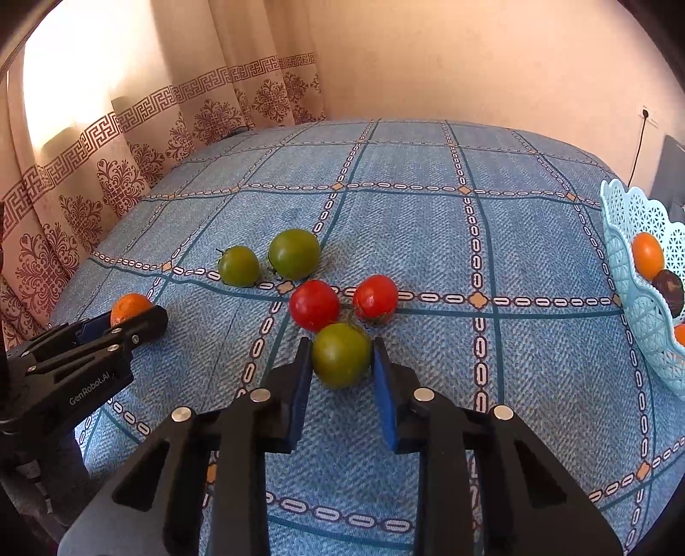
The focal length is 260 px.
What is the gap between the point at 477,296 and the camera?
14.7cm

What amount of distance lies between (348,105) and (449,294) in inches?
42.34

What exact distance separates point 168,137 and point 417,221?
52.0 centimetres

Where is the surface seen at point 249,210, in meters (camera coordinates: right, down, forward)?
(-0.090, -0.070, 0.247)

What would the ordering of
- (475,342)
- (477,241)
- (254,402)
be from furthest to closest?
(477,241)
(475,342)
(254,402)

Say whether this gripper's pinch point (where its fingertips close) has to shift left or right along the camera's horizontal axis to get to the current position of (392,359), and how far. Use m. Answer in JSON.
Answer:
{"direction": "right", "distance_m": 0.027}

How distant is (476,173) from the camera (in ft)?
0.774

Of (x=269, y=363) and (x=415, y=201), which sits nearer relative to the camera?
(x=269, y=363)

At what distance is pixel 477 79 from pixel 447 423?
1109 mm

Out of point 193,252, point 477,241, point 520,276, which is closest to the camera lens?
point 520,276

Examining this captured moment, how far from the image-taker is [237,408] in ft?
0.224

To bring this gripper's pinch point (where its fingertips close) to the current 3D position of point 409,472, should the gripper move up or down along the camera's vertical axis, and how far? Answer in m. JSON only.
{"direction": "down", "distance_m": 0.049}

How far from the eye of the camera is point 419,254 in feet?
0.575

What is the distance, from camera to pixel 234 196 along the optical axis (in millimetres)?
266

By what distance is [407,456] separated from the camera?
0.319 ft

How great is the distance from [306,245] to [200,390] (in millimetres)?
113

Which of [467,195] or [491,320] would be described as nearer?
[491,320]

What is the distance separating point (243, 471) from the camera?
0.046 metres

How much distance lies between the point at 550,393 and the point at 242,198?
30.9cm

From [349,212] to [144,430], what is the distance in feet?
0.763

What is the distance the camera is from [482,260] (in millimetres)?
164

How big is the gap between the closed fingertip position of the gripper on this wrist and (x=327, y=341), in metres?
0.023

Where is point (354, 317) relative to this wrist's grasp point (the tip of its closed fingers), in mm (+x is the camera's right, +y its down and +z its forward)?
(7, -15, 25)

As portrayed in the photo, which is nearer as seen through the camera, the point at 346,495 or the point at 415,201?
the point at 346,495

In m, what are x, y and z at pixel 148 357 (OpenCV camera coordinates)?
(-0.138, 0.056, 0.148)

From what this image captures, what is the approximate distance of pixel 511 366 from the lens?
0.114 meters

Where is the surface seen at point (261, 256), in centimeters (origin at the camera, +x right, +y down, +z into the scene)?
(-6.2, -2.0, 20.3)
